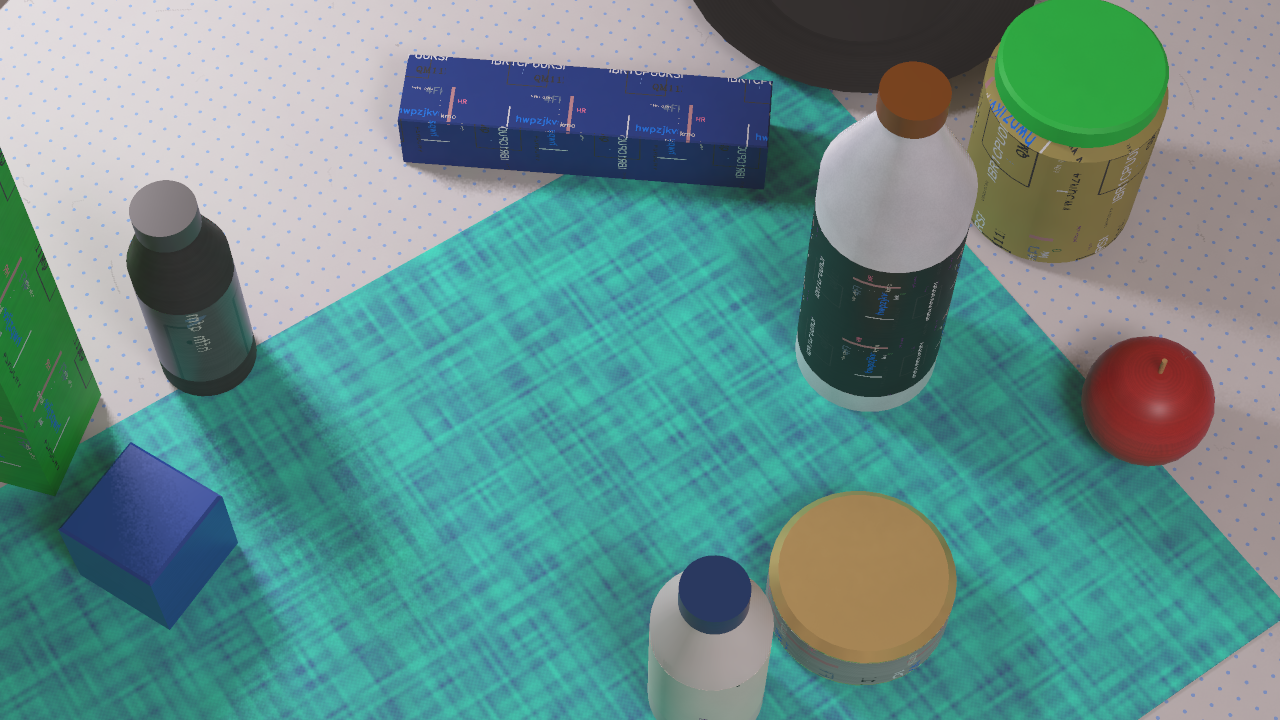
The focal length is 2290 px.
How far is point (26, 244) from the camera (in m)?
0.977
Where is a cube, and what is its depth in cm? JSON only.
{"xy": [149, 535], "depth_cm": 101.7}
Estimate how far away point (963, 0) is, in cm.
122.7
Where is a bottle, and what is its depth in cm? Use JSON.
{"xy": [709, 644], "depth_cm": 94.7}
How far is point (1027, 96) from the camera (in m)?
1.064
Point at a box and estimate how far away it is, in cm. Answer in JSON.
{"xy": [585, 121], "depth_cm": 114.7}
